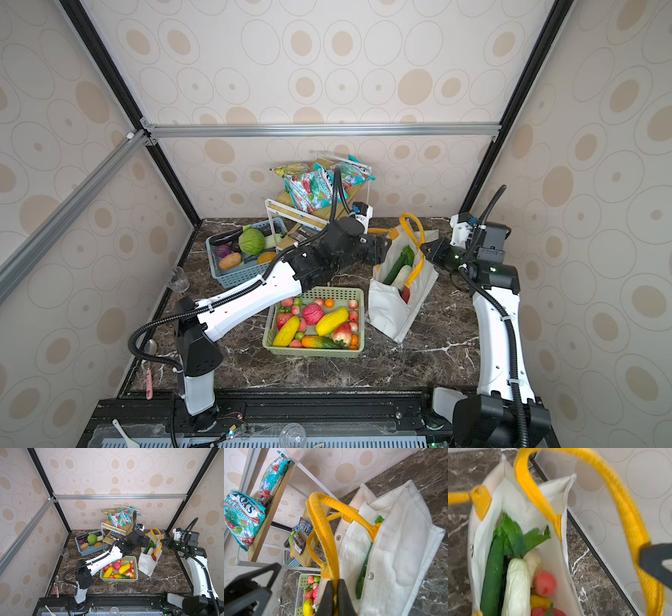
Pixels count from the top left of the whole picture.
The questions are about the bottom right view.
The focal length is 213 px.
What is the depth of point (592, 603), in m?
0.478
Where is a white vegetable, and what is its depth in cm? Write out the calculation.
Pixel: (515, 599)
Edge pixels: (503, 601), (530, 604)
Size in pixels = √((530 − 503)² + (604 − 601)²) = 27 px
Actual size ≈ 4.0 cm
Depth = focal length × actual size ÷ size in pixels = 213 × 4.0 ÷ 27 = 31.6 cm
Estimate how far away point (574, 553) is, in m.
0.538
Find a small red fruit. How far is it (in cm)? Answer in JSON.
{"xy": [545, 582], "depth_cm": 36.7}
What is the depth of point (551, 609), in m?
0.324
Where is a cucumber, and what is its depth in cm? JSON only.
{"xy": [492, 582], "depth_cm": 34.2}
